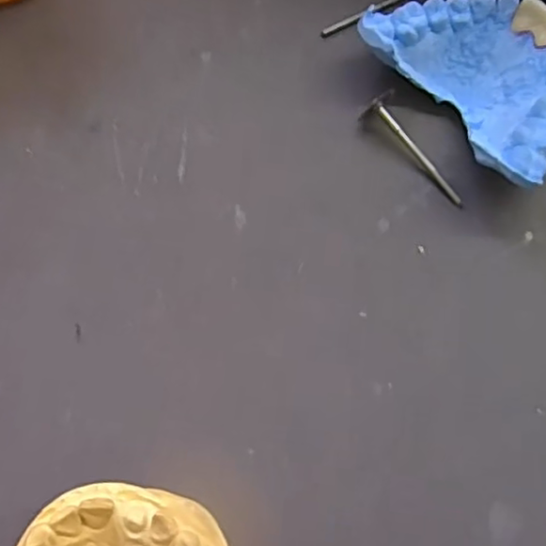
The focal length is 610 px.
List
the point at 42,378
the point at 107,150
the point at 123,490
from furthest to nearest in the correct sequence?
the point at 107,150 > the point at 42,378 > the point at 123,490

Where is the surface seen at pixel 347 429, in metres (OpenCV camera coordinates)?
(0.022, 0.046, 0.182)

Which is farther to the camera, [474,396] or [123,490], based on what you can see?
[474,396]

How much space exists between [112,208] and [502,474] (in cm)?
14.4

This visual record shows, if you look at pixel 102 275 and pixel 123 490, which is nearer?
pixel 123 490

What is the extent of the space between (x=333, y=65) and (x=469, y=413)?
0.127 m

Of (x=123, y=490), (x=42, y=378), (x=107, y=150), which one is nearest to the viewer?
(x=123, y=490)

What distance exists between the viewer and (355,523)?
0.174 m

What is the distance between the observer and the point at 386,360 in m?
0.189

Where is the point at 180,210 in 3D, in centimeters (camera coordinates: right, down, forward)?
(-3.0, -2.1, 19.9)

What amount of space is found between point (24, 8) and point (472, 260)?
184 mm

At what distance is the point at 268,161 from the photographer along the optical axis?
207 mm

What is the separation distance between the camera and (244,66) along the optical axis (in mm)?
217

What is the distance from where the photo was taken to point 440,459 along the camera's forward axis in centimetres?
18.1

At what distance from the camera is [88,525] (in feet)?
0.504

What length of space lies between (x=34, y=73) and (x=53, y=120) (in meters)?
0.020

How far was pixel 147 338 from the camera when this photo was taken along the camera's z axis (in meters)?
0.190

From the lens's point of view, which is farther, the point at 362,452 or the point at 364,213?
the point at 364,213

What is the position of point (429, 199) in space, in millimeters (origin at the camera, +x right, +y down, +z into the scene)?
(52, -25, 203)

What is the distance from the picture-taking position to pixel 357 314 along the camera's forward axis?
0.629ft

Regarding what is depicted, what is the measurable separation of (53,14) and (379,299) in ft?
0.517

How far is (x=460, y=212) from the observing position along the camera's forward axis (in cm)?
20.1

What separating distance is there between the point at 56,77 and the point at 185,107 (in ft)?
0.157
